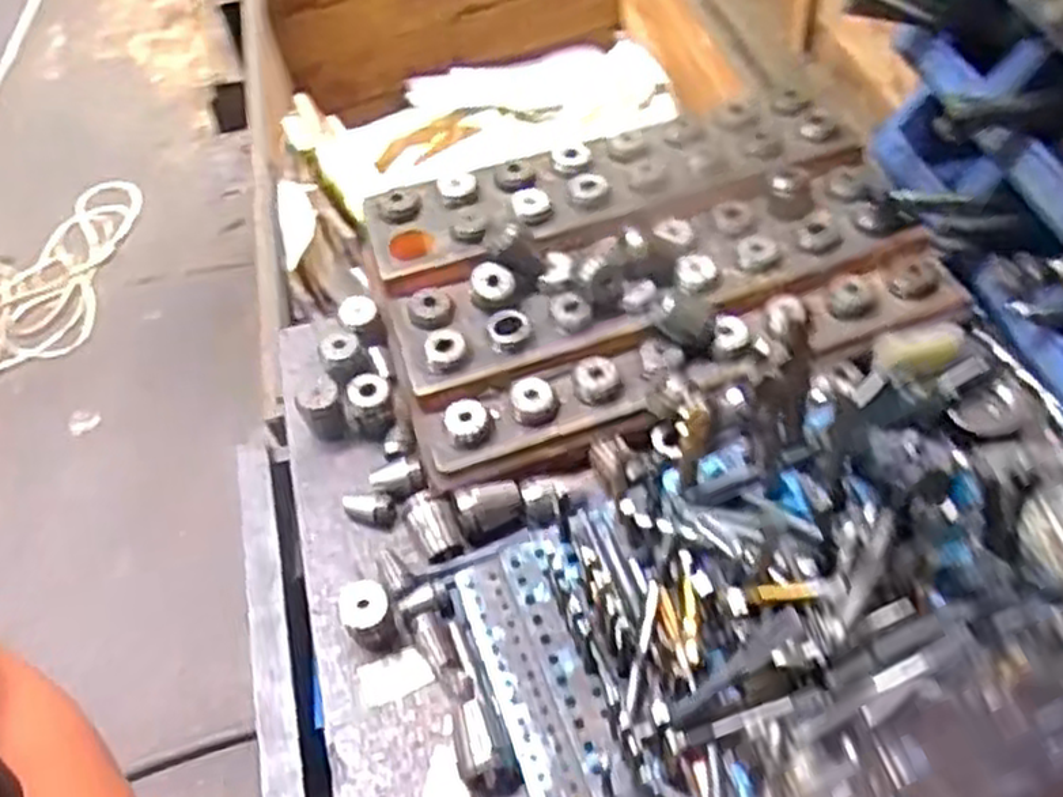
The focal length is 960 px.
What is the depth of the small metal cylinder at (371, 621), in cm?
57.6
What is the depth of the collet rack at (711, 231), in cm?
68.6
